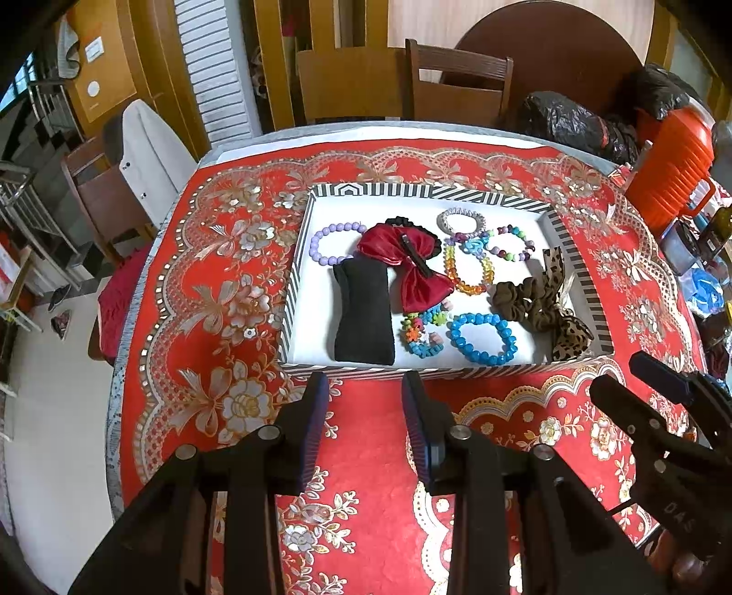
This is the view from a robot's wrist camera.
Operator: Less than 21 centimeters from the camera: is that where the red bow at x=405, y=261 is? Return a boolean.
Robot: false
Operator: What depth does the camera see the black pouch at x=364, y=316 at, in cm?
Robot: about 24.0 centimeters
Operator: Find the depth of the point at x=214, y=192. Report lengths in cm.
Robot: about 38.5 centimeters
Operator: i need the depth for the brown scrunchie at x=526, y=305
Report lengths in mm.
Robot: about 255 millimeters
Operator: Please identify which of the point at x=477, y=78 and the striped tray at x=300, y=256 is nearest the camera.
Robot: the striped tray at x=300, y=256
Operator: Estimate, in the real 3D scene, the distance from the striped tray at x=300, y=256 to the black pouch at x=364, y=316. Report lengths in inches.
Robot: about 3.7 inches
